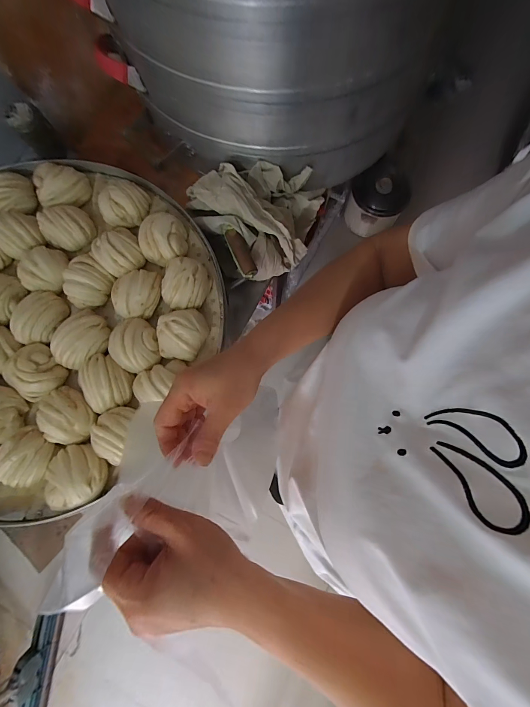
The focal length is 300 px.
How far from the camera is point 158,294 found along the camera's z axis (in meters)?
0.561

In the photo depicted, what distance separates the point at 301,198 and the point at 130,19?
0.378m

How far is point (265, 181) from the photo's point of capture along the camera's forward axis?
2.042 ft

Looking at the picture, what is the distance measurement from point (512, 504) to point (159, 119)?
2.696 feet

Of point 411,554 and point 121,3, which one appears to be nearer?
point 411,554

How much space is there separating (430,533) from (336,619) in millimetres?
138

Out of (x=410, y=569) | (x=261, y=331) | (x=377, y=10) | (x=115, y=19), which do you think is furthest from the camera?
(x=115, y=19)

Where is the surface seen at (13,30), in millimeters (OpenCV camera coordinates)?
(-513, -660, 613)

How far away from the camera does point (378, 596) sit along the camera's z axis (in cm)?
18.1

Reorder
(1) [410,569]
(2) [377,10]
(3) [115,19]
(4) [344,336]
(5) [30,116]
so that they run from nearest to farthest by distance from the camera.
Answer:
1. (1) [410,569]
2. (4) [344,336]
3. (2) [377,10]
4. (3) [115,19]
5. (5) [30,116]

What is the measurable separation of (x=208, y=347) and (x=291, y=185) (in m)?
0.385

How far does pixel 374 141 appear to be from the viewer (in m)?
0.613

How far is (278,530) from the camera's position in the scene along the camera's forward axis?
0.434 m

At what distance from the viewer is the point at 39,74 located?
676mm

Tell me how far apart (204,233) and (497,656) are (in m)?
0.665

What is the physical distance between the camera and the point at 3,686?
3.203 ft

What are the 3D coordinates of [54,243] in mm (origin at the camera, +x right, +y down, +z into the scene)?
(-409, -214, 583)

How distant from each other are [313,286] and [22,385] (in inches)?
20.39

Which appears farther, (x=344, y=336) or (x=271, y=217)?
(x=271, y=217)

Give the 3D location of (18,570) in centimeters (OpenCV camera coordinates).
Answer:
(-99.5, 87.4, 121.0)

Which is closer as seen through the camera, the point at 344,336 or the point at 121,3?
the point at 344,336

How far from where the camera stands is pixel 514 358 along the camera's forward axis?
0.160 meters

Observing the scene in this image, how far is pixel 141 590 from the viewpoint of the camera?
202mm
